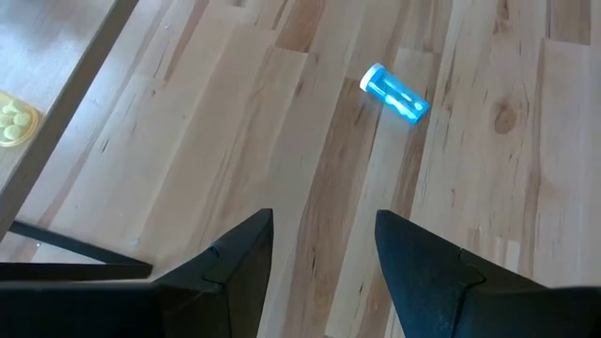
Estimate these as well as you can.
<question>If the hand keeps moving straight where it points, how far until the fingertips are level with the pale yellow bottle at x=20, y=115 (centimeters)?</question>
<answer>Roughly 4.7 centimeters ahead of the tips.</answer>
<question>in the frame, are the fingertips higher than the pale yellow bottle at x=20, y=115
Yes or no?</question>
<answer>No.</answer>
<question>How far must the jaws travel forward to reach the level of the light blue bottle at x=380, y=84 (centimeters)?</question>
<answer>Something like 19.3 centimeters.</answer>
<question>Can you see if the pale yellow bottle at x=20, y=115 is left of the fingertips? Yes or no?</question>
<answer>yes</answer>
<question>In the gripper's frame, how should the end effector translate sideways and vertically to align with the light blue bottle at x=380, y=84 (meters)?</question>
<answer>Aligning the claw with the light blue bottle at x=380, y=84 in the tool frame takes 0.061 meters right and 0.036 meters up.</answer>
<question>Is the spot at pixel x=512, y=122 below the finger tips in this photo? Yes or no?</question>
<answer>No.</answer>
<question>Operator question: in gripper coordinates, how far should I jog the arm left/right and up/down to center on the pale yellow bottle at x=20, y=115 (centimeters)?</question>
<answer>The gripper should go 14.5 centimeters left and 3.1 centimeters up.</answer>
